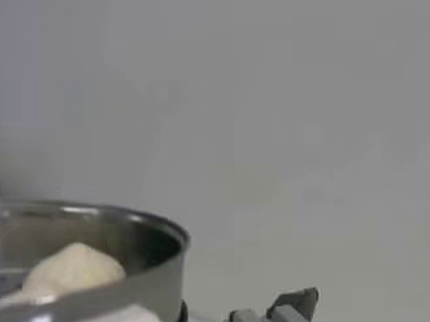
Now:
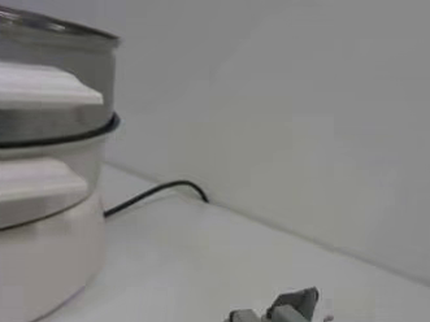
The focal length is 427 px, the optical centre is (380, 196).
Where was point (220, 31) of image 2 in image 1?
[277, 187]
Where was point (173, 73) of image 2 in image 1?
[234, 226]
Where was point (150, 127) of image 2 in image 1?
[213, 277]
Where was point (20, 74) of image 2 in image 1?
out of view
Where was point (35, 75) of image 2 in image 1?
out of view
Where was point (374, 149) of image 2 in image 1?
out of view
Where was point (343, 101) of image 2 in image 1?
[403, 252]
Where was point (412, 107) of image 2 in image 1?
out of view
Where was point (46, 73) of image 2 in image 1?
out of view
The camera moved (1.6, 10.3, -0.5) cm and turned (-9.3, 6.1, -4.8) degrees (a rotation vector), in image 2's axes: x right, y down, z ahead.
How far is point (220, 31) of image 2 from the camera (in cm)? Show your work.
Same point in image 1: (277, 187)
Lens distortion: small
Corrected for the turn = (277, 187) rotated by (9.3, -6.1, 4.8) degrees = (229, 104)
Parallax in y = 104 - 31 = 73 px
Pixels from centre = 104 - 196 = -92 px
Depth = (focal length * move down - pixels from centre * move ahead) / parallax = (427 * 10.3 - (-92) * (-0.5)) / 73 = (4398.1 - 46) / 73 = 4352.1 / 73 = 59.6 cm
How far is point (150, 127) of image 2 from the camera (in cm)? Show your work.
Same point in image 1: (213, 277)
Lens distortion: small
Corrected for the turn = (213, 277) rotated by (9.3, -6.1, 4.8) degrees = (158, 192)
Parallax in y = 192 - 127 = 65 px
Pixels from centre = 192 - 196 = -4 px
Depth = (focal length * move down - pixels from centre * move ahead) / parallax = (427 * 10.3 - (-4) * (-0.5)) / 65 = (4398.1 - 2) / 65 = 4396.1 / 65 = 67.6 cm
